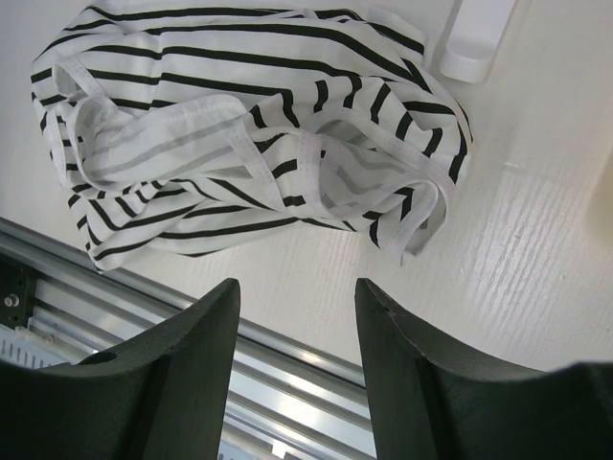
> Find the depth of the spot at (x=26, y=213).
about 37.7 cm
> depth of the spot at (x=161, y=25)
about 30.3 cm
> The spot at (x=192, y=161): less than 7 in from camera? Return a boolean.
false
